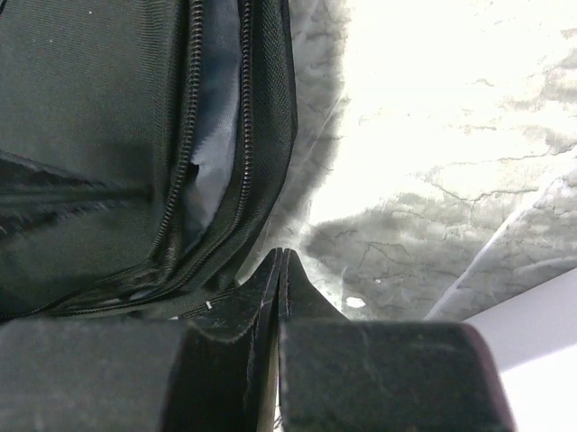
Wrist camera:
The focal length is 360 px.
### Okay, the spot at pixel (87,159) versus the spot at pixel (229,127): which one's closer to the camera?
spot at pixel (229,127)

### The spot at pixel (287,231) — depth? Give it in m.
0.17

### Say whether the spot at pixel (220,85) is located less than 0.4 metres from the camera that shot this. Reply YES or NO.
YES

